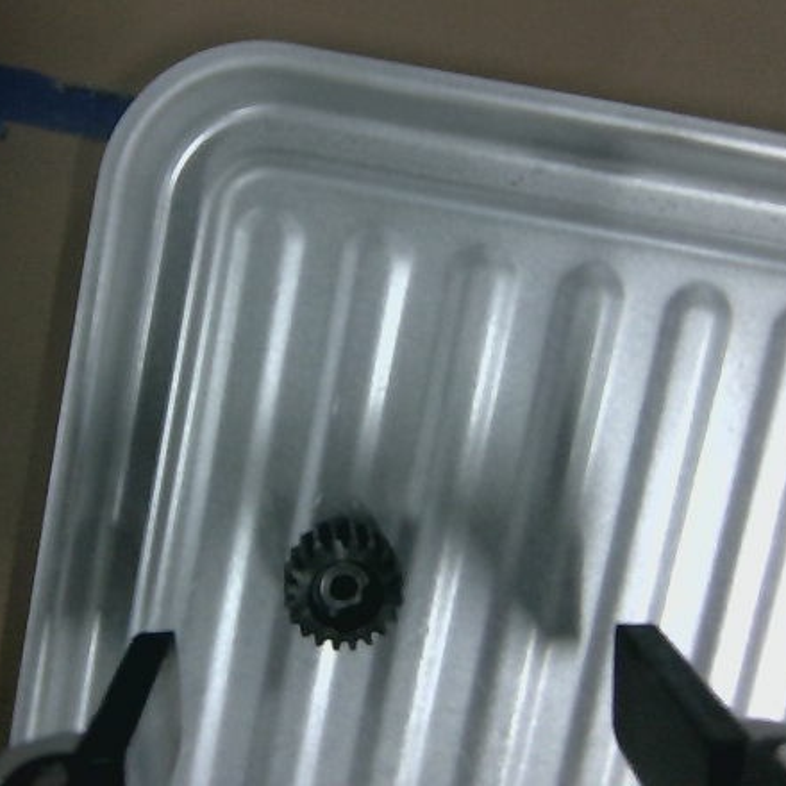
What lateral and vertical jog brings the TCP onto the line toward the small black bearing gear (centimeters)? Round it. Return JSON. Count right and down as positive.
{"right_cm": -1, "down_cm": -2}
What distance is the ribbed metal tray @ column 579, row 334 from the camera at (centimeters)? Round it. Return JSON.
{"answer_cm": 15}
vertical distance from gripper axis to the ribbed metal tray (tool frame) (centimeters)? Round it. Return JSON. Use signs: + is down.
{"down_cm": -6}
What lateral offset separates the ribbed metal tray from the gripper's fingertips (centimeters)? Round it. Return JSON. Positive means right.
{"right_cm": 3}
